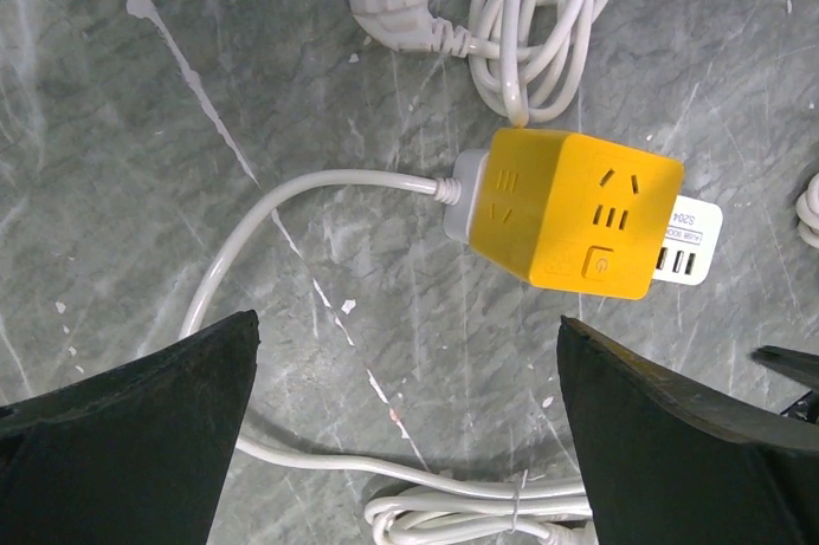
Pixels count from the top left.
Prompt: For someone looking through this camera's viewfinder, is the white power strip on their left or right?
Response: right

Prompt: Would the yellow cube socket lead if the yellow cube socket and the white power strip got reeled in toward the camera together?
Response: yes

Prompt: Annotating this image, I draw a line starting at the yellow cube socket and ending at the gripper. Does it head left or right?
Response: left

Prompt: Imagine walking toward the camera from a point far beyond both objects along its line of sight. Which would you reach first, the white power strip or the yellow cube socket?
Response: the white power strip

Prompt: Is the right half of the image free of the yellow cube socket?
Response: no

Prompt: If the white power strip were pushed farther away from the gripper in the camera view, which side of the gripper would it end up on, left or right?
Response: right

